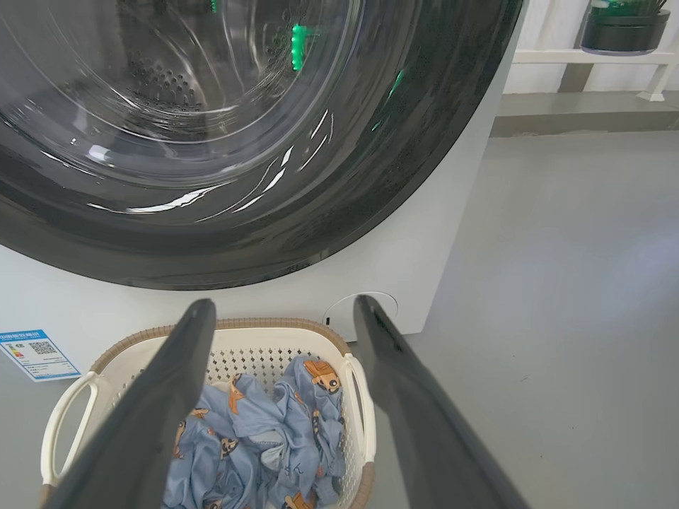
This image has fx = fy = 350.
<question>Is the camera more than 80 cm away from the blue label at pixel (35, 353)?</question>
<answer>No.</answer>
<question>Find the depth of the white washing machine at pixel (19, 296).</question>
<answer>That's 34.1 cm.</answer>
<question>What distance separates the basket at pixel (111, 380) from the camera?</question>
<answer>Looks like 36.3 cm.</answer>
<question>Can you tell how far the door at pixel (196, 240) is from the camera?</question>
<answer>That's 30.5 cm.</answer>
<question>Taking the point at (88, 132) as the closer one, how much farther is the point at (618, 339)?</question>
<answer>Approximately 31.7 cm.</answer>
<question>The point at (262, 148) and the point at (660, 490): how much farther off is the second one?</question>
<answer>The point at (660, 490) is 12.5 cm farther back.</answer>
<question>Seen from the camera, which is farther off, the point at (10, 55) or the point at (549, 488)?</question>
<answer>The point at (549, 488) is deeper.</answer>
